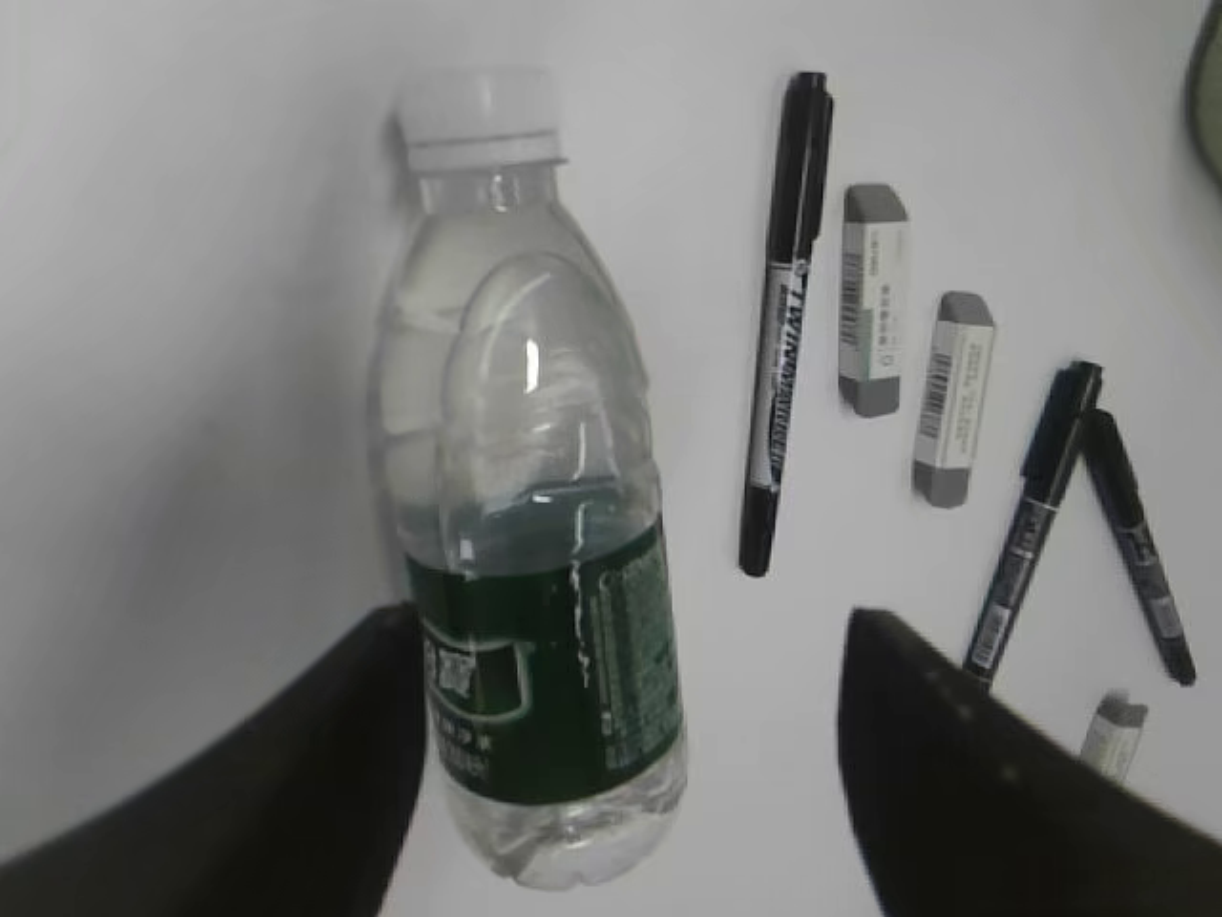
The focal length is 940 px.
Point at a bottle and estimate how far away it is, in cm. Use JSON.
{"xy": [516, 440], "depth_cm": 18.7}
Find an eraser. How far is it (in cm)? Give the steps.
Location: (871, 256)
Edge pixels: (869, 415), (877, 184)
Size in the image = sqrt((877 - 869)^2 + (415 - 184)^2) = 231 px
True size ≈ 6.5 cm
Depth = focal length * true size / size in the image = 940 * 6.5 / 231 = 26.5 cm
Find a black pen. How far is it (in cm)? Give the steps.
Location: (799, 180)
Edge pixels: (755, 576), (811, 73)
Size in the image = sqrt((811 - 755)^2 + (576 - 73)^2) = 506 px
True size ≈ 13.9 cm
Depth = focal length * true size / size in the image = 940 * 13.9 / 506 = 25.8 cm
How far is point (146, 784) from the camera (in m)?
0.22
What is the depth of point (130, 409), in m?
0.20
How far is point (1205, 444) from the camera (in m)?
0.36
